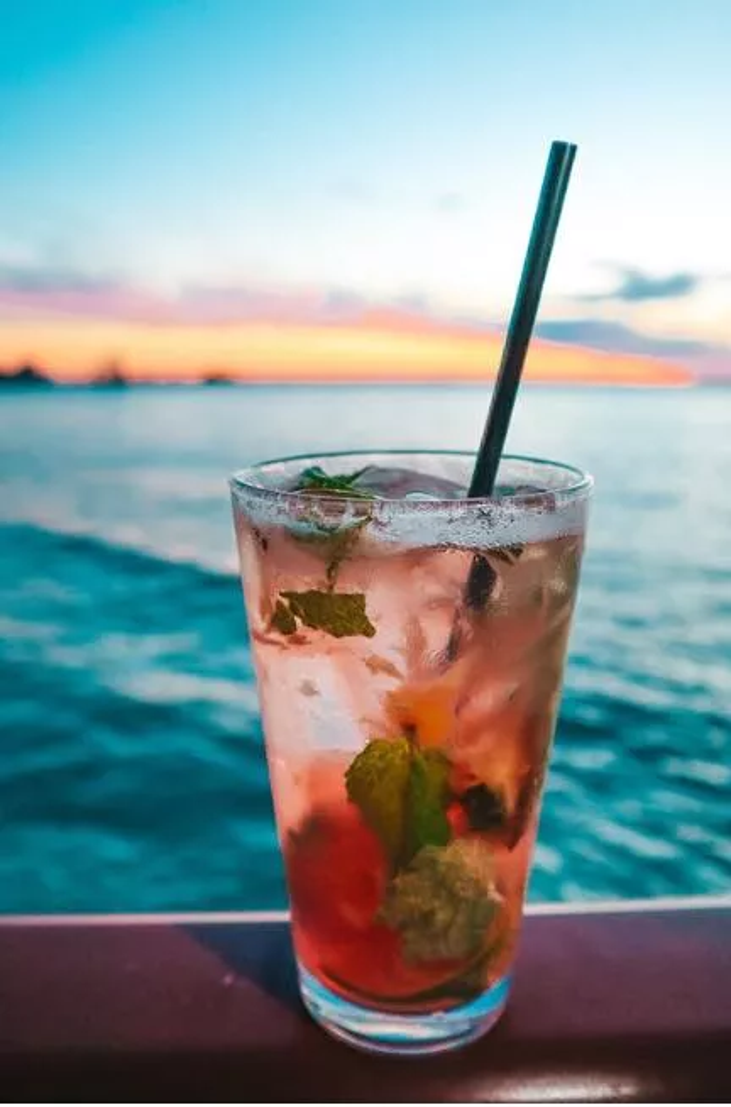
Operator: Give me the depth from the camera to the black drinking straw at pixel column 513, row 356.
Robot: about 0.477 m
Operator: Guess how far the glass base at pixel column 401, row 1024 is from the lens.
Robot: about 0.484 m
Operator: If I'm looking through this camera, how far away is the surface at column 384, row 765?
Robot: about 0.471 m
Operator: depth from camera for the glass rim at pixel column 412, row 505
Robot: about 0.458 m
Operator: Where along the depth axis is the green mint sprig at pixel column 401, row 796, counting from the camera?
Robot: about 0.470 m
